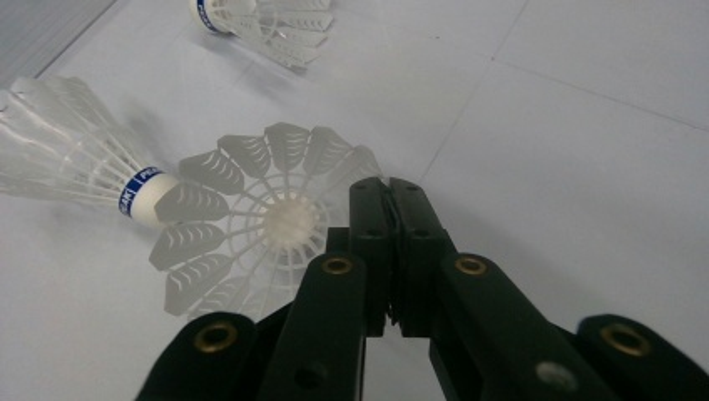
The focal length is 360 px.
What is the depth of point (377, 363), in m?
0.140
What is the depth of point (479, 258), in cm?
7.6
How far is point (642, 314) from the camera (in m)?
0.134
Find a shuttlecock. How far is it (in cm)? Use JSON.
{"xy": [69, 157], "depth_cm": 15.2}
